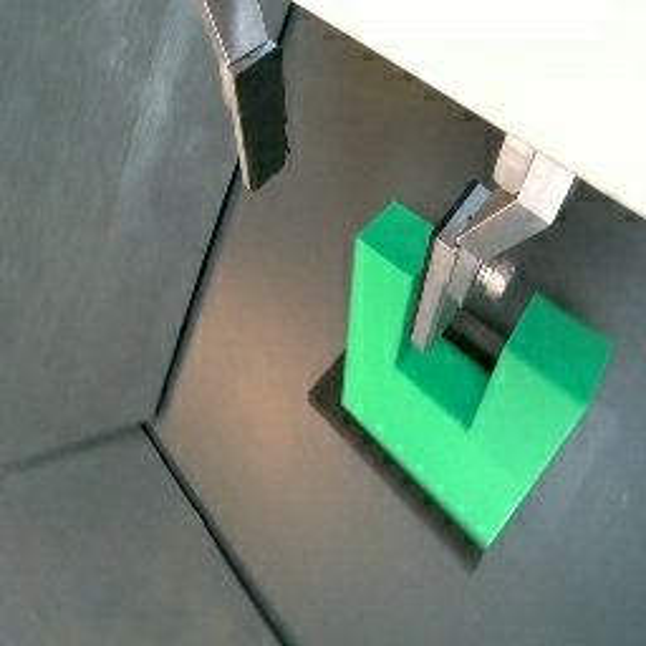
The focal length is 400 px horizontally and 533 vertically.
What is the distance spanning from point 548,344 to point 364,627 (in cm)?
20.5

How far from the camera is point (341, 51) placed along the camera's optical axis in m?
0.287

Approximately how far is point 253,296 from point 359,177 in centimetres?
11.3

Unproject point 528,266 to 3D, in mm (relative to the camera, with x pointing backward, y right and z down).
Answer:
(-224, 122, -24)

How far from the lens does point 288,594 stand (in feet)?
0.998

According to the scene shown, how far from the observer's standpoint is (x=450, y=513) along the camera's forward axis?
21.4 cm

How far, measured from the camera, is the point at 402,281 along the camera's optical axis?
6.57 inches

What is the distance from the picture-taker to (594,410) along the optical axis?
206mm

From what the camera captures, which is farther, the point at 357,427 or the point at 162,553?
the point at 162,553

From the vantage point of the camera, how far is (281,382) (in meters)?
0.311

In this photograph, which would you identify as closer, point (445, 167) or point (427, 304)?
point (427, 304)

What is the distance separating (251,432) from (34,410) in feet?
0.688

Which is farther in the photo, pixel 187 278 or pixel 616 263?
pixel 187 278

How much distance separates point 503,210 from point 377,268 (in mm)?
79

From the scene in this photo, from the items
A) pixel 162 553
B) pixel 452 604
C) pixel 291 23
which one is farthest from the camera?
pixel 162 553

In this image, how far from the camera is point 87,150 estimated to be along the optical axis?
0.312 meters

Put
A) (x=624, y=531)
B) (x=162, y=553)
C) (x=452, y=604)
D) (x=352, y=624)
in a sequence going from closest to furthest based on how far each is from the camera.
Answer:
1. (x=624, y=531)
2. (x=452, y=604)
3. (x=352, y=624)
4. (x=162, y=553)

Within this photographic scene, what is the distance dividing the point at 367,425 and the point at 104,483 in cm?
26.9

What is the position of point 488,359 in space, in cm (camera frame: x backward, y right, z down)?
(-19.8, 8.7, 1.4)

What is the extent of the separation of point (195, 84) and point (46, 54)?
10.8cm

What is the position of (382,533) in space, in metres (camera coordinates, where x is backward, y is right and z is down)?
(-0.266, 0.045, 0.108)

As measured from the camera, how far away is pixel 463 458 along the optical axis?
0.187 metres

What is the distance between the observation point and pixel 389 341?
18.9 centimetres
